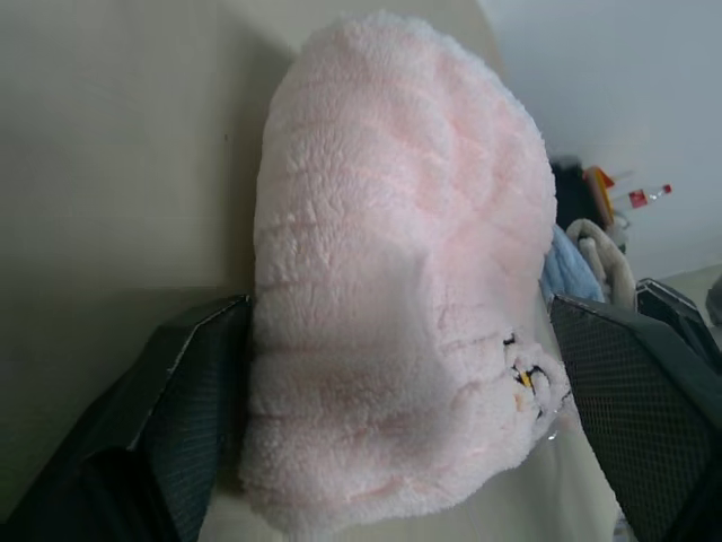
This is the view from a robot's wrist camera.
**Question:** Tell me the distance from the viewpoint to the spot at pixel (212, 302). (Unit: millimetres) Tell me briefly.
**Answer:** In this image, the depth of the spot at pixel (212, 302) is roughly 83mm.

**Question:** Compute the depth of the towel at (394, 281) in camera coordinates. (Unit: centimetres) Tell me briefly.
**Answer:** The estimated depth of the towel at (394, 281) from the camera is 8.6cm.

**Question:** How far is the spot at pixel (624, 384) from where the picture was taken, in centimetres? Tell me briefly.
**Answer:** The distance between the lens and the spot at pixel (624, 384) is 7.3cm.

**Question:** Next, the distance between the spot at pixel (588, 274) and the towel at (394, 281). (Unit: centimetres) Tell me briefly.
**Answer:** The distance from the spot at pixel (588, 274) to the towel at (394, 281) is 44.0cm.

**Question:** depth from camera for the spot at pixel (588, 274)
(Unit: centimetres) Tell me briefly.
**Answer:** The spot at pixel (588, 274) has a depth from the camera of 46.1cm.

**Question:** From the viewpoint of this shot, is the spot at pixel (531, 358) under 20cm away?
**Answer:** yes

